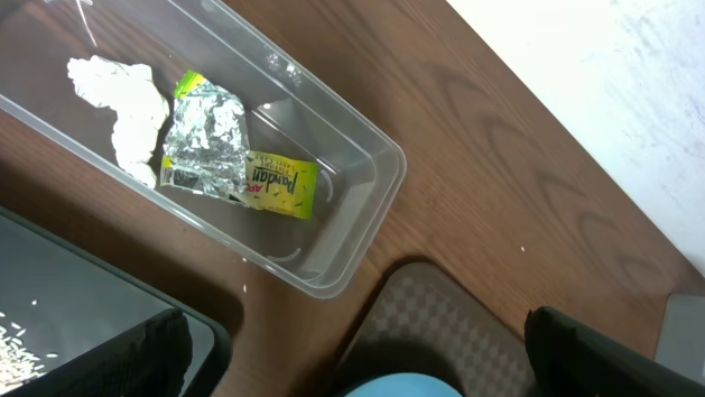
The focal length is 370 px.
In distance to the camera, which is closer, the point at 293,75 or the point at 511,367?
the point at 293,75

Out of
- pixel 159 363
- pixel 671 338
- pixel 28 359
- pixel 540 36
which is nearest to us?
pixel 159 363

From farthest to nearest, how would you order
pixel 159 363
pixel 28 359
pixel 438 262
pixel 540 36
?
pixel 540 36, pixel 438 262, pixel 28 359, pixel 159 363

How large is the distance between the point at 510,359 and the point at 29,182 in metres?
0.490

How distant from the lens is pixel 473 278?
1.377 feet

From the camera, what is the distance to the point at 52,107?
278 mm

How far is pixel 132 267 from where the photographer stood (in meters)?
0.284

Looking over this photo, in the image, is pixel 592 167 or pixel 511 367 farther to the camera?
pixel 592 167

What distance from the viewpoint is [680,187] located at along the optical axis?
511 mm

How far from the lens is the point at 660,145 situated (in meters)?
0.477

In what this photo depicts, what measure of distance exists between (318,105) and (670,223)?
619mm

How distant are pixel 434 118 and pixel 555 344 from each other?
0.380m

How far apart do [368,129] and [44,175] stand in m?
0.245

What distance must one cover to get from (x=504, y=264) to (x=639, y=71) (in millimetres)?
275

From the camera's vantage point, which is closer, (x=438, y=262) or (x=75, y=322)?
(x=75, y=322)

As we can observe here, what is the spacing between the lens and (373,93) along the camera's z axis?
0.404 meters

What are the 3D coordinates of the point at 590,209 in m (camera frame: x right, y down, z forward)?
(0.350, 0.016, 0.529)

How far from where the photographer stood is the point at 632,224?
568 mm

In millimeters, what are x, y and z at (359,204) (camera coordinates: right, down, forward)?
(6, 5, 313)

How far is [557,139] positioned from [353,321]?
0.399 m

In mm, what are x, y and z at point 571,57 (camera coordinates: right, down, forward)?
(273, -176, 448)

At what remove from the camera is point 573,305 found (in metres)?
0.482

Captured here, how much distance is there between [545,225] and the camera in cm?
48.4
